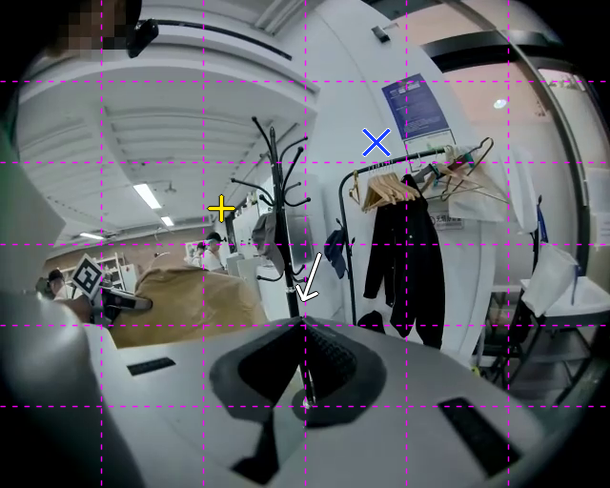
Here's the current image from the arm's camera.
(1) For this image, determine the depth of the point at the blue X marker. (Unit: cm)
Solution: 79.3
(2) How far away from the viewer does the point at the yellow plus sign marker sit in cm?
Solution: 379.1
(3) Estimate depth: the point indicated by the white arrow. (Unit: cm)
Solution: 91.2
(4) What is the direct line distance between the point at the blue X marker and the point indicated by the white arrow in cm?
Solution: 117.2
